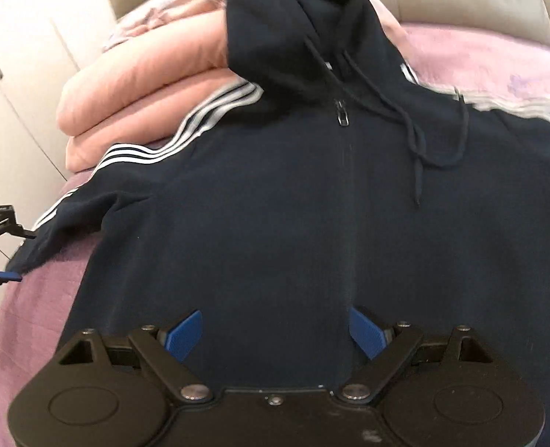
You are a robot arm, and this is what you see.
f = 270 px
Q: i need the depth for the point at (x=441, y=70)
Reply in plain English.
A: The camera sees the point at (x=441, y=70) at a depth of 37.0 centimeters.
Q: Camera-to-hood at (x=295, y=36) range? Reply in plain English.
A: The camera sees the hood at (x=295, y=36) at a depth of 28.7 centimeters.
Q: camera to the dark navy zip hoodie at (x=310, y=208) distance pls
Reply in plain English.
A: In camera coordinates, the dark navy zip hoodie at (x=310, y=208) has a depth of 21.6 centimeters.
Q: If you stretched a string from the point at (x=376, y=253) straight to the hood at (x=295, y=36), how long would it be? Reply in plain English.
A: distance from the point at (x=376, y=253) to the hood at (x=295, y=36) is roughly 28.4 centimeters
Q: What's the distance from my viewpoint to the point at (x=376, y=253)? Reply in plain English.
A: The camera is separated from the point at (x=376, y=253) by 17.3 centimeters.
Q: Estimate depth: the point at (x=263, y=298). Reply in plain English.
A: The range from the camera to the point at (x=263, y=298) is 17.6 centimeters.
